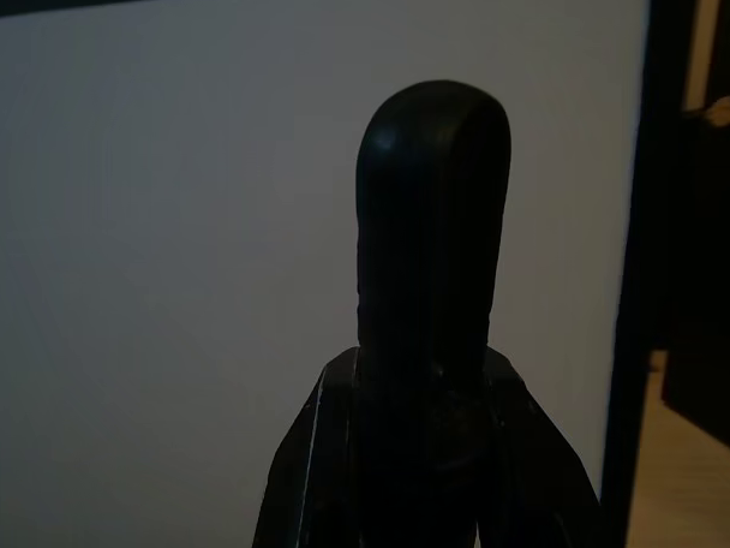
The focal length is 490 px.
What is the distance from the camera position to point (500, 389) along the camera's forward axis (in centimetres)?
8.1

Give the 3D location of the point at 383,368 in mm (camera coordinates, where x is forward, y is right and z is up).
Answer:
(70, 3, -14)

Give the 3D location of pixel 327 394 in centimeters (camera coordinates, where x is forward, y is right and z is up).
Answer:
(8.0, -0.6, -2.0)

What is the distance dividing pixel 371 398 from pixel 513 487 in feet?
0.08

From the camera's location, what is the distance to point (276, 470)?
0.229 feet

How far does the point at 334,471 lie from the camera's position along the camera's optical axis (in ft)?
0.21

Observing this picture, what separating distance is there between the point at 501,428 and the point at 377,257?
3.4 cm

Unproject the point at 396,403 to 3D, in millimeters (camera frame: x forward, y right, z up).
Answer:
(69, 5, -18)

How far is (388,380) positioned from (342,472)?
1.4 centimetres

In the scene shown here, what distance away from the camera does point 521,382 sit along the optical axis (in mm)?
83

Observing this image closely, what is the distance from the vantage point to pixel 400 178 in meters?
0.06

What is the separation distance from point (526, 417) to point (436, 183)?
41 millimetres

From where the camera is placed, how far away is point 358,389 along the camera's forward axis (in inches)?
3.03

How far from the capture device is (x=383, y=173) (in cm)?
6.3

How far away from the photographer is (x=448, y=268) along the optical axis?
63mm

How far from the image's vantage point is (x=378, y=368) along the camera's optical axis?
71 millimetres
